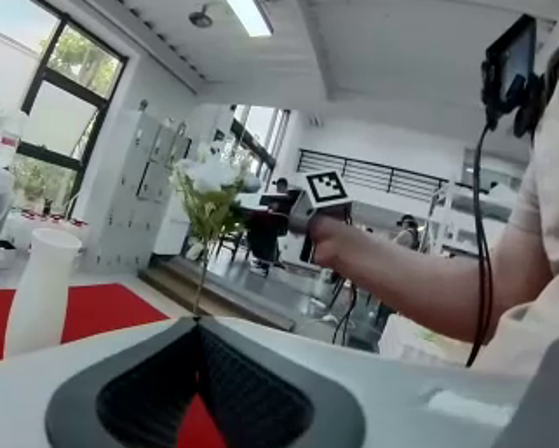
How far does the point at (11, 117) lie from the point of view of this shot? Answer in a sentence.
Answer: Looking through the camera, the point at (11, 117) is about 3.9 feet away.
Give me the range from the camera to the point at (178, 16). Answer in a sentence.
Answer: The point at (178, 16) appears at a camera distance of 6.9 feet.
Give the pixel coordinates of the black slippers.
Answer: This photo doesn't show any black slippers.
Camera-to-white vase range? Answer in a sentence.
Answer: As far as I can tell, the white vase is 0.9 feet from the camera.
